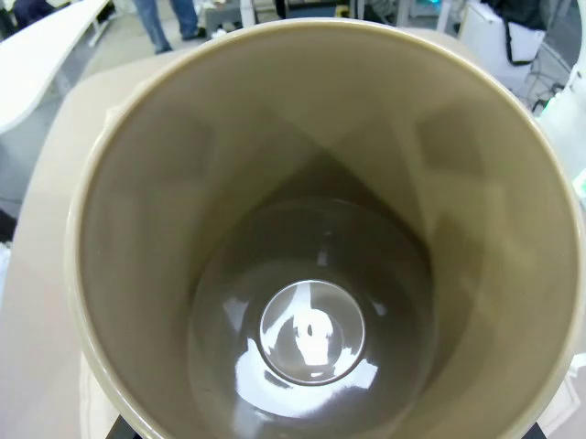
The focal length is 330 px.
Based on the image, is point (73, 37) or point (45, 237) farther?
point (73, 37)

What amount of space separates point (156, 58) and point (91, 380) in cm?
41.1

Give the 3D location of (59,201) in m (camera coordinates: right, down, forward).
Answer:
(-0.237, -0.023, 0.279)

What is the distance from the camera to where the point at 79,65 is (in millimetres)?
2137

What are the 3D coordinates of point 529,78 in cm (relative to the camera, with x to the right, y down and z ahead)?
(162.9, -100.9, 171.0)

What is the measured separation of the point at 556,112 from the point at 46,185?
0.728 m

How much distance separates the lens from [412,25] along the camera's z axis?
222.1 cm

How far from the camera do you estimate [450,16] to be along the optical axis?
6.971 feet

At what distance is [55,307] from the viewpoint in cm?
22.3

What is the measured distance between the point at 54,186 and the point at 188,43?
2.164m

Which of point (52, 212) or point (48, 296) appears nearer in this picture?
point (48, 296)

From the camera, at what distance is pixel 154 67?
0.390 m

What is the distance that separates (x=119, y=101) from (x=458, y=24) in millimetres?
2835

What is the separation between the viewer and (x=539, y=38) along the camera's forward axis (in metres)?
1.370

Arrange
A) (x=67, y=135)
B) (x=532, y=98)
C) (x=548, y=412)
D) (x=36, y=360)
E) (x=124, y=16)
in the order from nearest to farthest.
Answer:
(x=548, y=412), (x=36, y=360), (x=67, y=135), (x=532, y=98), (x=124, y=16)

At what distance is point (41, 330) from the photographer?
0.212 metres

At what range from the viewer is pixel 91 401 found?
7.34 inches
